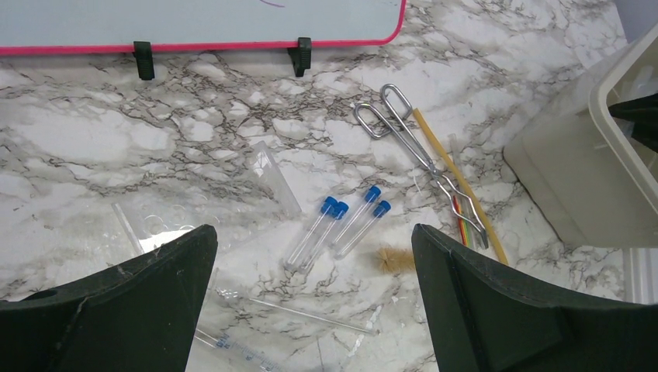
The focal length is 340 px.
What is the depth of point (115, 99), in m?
0.302
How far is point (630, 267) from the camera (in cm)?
50.5
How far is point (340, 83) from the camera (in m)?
0.394
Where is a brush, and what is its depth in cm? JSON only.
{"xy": [396, 263], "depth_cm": 36.7}
